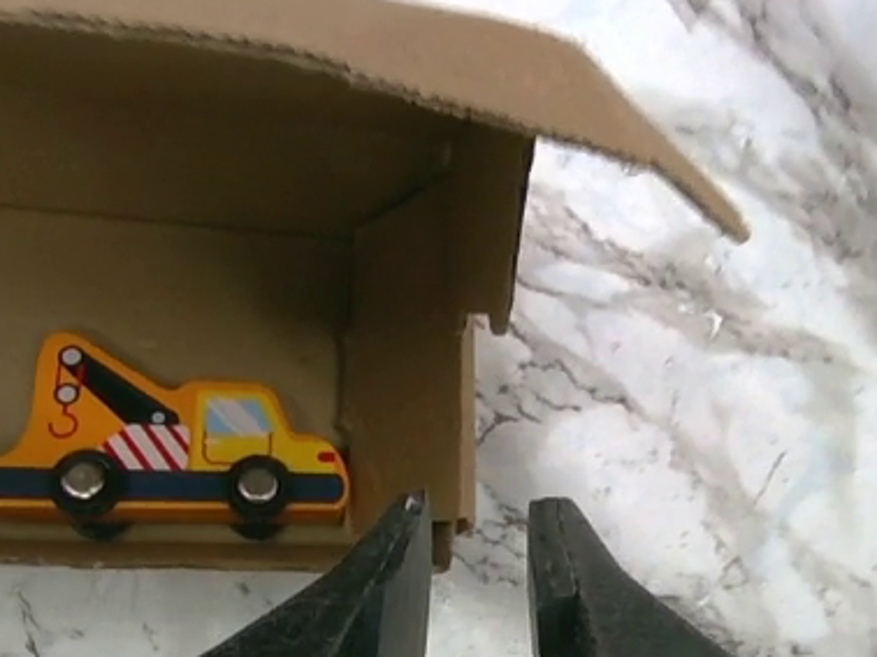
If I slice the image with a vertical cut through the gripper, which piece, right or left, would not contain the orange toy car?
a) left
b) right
b
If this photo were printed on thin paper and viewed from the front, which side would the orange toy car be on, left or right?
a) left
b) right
a
